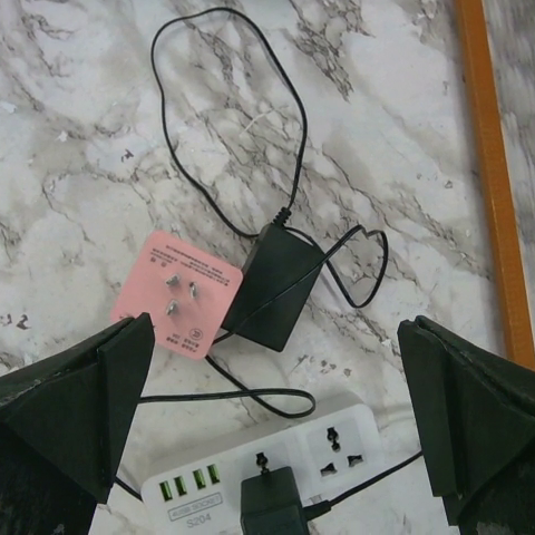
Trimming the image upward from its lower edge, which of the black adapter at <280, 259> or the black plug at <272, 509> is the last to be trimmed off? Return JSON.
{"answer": "the black adapter"}

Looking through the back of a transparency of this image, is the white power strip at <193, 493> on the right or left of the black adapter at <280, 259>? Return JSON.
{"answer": "right"}

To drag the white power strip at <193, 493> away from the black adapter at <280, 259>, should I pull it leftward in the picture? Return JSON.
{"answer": "yes"}

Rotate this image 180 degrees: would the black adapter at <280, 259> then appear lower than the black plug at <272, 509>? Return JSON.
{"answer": "yes"}

